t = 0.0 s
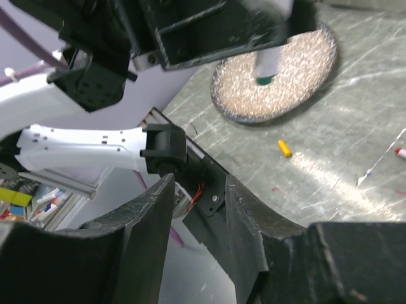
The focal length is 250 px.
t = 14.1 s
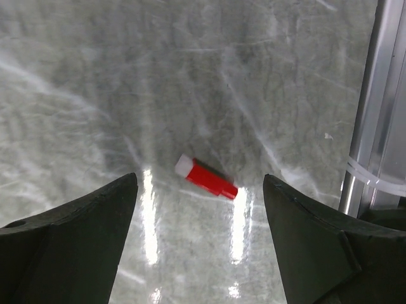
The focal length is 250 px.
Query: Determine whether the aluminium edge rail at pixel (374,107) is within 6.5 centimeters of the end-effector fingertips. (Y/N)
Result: N
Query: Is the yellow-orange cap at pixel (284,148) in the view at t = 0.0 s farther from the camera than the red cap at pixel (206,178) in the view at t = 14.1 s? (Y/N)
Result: Y
